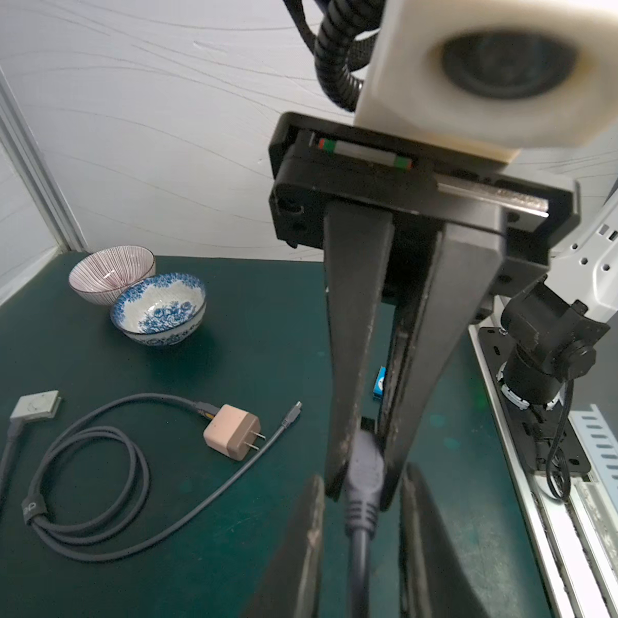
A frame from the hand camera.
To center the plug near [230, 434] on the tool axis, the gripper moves 0.122 metres left and 0.195 metres down.
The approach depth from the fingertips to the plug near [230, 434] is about 0.202 metres.
